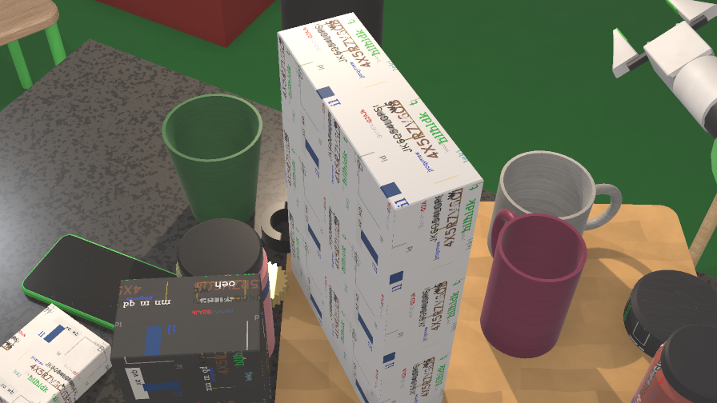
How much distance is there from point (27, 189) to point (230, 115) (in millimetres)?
232

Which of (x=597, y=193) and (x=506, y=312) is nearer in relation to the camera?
(x=506, y=312)

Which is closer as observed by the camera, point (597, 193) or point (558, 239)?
point (558, 239)

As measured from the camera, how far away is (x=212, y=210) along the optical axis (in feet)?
2.68

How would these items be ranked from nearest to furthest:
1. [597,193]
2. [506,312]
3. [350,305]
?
1. [350,305]
2. [506,312]
3. [597,193]

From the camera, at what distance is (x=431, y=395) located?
0.69 m

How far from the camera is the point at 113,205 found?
0.86 meters

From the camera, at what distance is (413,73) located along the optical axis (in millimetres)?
2420

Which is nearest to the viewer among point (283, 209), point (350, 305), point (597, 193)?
point (350, 305)

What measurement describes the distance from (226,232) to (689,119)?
1946 mm

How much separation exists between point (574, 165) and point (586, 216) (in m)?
0.06

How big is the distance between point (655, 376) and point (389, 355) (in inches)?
7.48

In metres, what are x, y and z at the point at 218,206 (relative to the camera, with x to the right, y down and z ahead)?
(-0.133, 0.005, 0.812)

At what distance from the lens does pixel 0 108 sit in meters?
2.29

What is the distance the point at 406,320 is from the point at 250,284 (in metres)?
0.11

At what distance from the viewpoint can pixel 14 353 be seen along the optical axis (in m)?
0.71

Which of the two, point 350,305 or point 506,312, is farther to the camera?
point 506,312

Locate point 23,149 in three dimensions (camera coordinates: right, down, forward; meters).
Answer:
(-0.359, -0.055, 0.914)

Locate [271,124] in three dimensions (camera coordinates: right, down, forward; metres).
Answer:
(-0.097, -0.086, 0.949)

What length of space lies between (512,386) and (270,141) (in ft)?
1.24

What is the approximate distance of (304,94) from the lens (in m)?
0.59

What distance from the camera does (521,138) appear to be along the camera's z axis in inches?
88.61

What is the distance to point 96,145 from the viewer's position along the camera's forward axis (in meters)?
0.92
